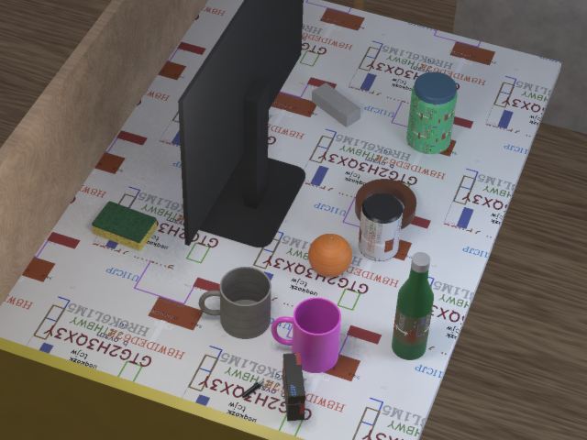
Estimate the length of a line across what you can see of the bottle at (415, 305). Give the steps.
Real span ~ 5.9 cm
Endpoints: (396, 303), (432, 308)
Span in pixels = sqrt((432 - 396)**2 + (308 - 303)**2) = 36 px
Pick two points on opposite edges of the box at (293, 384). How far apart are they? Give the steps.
Real span ~ 11.0 cm
Endpoints: (290, 353), (297, 419)
Span in pixels = sqrt((297 - 290)**2 + (419 - 353)**2) = 66 px
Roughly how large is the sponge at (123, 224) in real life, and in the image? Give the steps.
Real span ~ 10.6 cm
Endpoints: (97, 215), (151, 235)
Span in pixels = sqrt((151 - 97)**2 + (235 - 215)**2) = 58 px
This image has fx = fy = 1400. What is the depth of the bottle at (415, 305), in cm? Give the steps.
Depth = focal length * real span / span in pixels = 1400 * 5.9 / 36 = 229.4 cm
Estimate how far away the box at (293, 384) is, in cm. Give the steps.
Depth = focal length * real span / span in pixels = 1400 * 11.0 / 66 = 233.3 cm
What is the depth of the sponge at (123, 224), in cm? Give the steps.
Depth = focal length * real span / span in pixels = 1400 * 10.6 / 58 = 255.9 cm
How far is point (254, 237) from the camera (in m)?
2.574
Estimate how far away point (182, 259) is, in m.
2.546
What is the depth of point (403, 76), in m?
2.901
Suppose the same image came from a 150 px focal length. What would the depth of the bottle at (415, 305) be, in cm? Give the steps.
Depth = focal length * real span / span in pixels = 150 * 5.9 / 36 = 24.6 cm
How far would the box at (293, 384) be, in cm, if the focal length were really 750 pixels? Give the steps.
Depth = focal length * real span / span in pixels = 750 * 11.0 / 66 = 125.0 cm
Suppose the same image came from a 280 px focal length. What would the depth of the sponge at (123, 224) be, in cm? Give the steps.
Depth = focal length * real span / span in pixels = 280 * 10.6 / 58 = 51.2 cm
